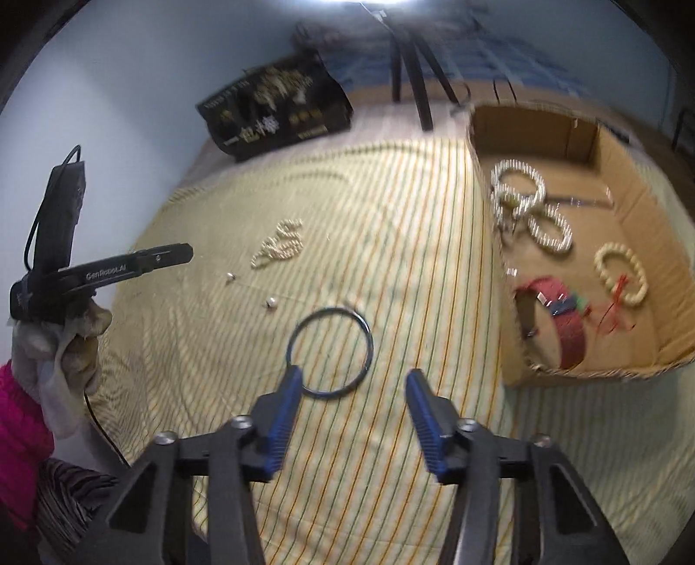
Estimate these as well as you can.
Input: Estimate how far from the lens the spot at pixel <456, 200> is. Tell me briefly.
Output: Roughly 8.9 inches.
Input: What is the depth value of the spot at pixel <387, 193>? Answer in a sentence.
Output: That's 10.1 inches.
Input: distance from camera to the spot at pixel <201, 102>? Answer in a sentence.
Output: I'd say 12.1 inches.
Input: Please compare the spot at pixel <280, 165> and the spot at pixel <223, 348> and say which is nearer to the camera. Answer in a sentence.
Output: The spot at pixel <223, 348> is closest.
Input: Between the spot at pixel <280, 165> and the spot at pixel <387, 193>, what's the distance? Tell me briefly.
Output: roughly 7.5 inches
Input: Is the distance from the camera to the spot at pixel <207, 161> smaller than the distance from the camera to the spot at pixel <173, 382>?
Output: No.
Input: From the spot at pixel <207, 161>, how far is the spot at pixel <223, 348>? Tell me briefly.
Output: ~19.5 inches
